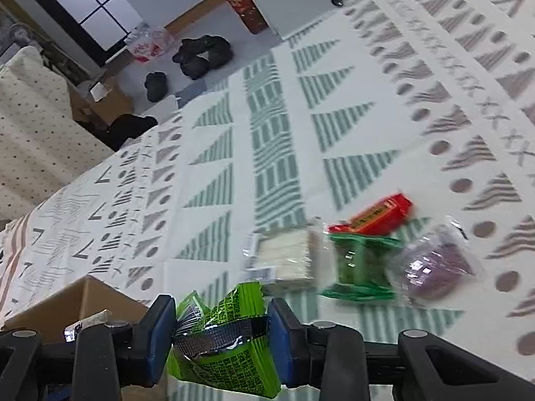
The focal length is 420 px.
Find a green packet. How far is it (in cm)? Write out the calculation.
Pixel: (362, 256)
Opposite edges: (356, 302), (366, 235)
Size in the image = sqrt((366 - 356)**2 + (302 - 235)**2) = 68 px
True size ~ 4.4 cm
Depth = focal length * true size / size in the image = 420 * 4.4 / 68 = 27.2 cm
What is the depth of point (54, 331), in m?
0.365
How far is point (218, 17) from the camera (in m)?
2.291
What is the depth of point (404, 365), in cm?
7.9
